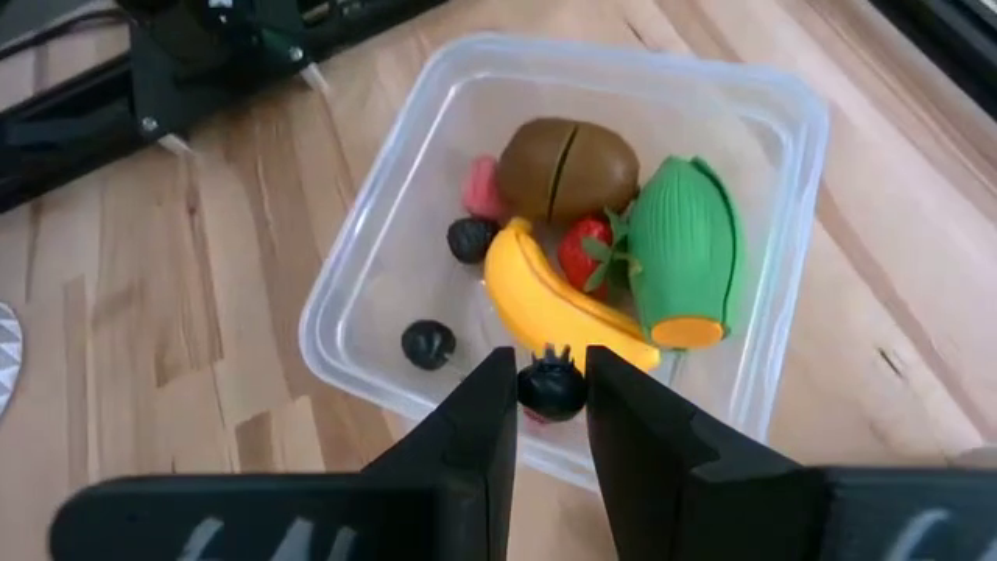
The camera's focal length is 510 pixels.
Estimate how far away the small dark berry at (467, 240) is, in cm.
25.5
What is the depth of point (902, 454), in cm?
19.9
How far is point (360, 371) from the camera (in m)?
0.254
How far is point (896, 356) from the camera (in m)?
0.211
